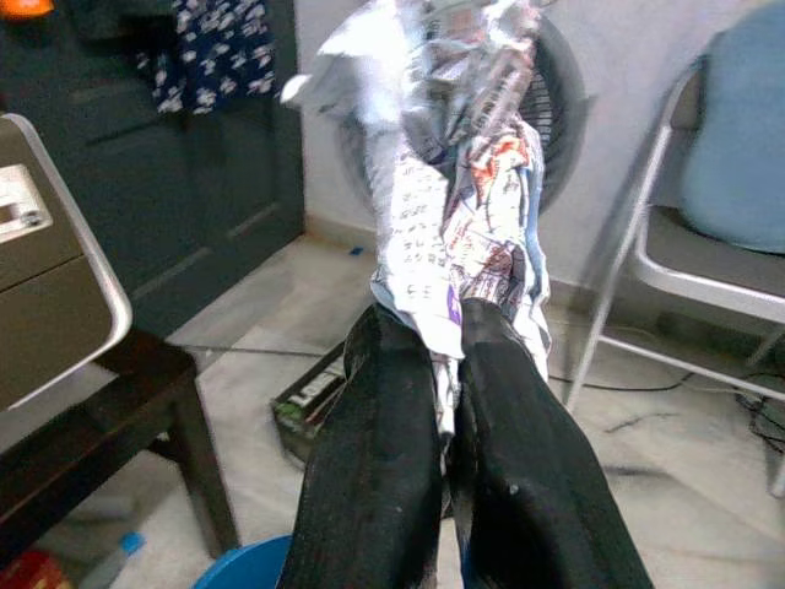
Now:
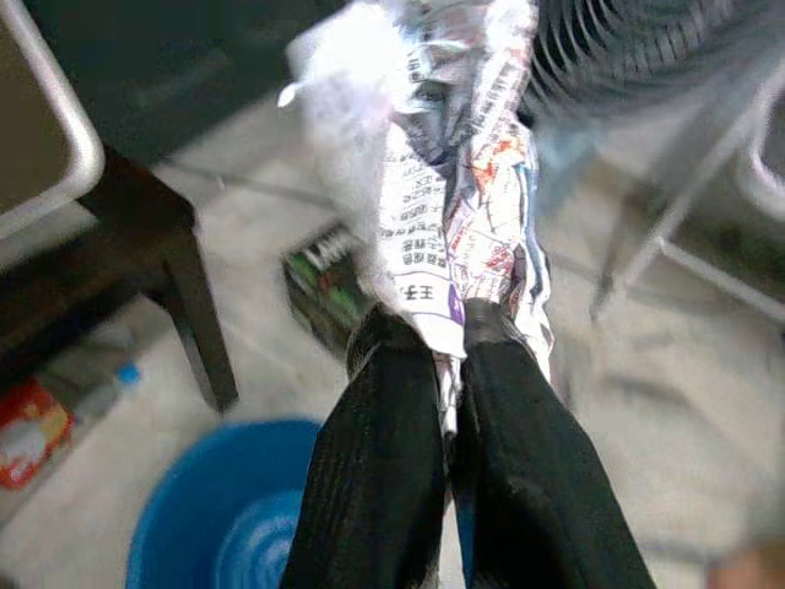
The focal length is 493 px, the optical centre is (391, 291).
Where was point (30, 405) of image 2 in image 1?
[40, 580]
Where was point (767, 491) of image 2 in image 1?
[772, 554]
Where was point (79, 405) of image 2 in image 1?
[84, 581]
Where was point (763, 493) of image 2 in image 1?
[769, 557]
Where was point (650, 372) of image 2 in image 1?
[627, 455]
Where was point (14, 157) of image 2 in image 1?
[71, 326]
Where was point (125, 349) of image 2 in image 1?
[129, 517]
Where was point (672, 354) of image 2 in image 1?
[643, 434]
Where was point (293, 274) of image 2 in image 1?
[282, 418]
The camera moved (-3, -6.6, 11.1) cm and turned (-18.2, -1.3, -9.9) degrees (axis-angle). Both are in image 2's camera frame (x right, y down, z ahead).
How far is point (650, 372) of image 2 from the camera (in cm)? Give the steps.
Same point in image 1: (627, 455)
Lens distortion: small
Corrected for the turn = (627, 455) rotated by (18.2, 1.3, 9.9) degrees = (608, 331)
Parallax in x = 608 - 650 = -42 px
Pixels from centre = 608 - 391 = 217 px
Depth = (focal length * move right - pixels from centre * move ahead) / parallax = (493 * (-3) - 217 * 11.1) / (-42) = (-1479 - 2408.7) / (-42) = -3887.7 / (-42) = 92.6 cm
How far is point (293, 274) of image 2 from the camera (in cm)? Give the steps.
Same point in image 1: (282, 418)
Lens distortion: small
Corrected for the turn = (282, 418) rotated by (18.2, 1.3, 9.9) degrees = (290, 240)
Parallax in y = 240 - 274 = -34 px
Pixels from centre = 240 - 291 = -51 px
Depth = (focal length * move down - pixels from centre * move ahead) / parallax = (493 * (-6.6) - (-51) * 11.1) / (-34) = (-3253.8 - (-566.1)) / (-34) = -2687.7 / (-34) = 79.0 cm
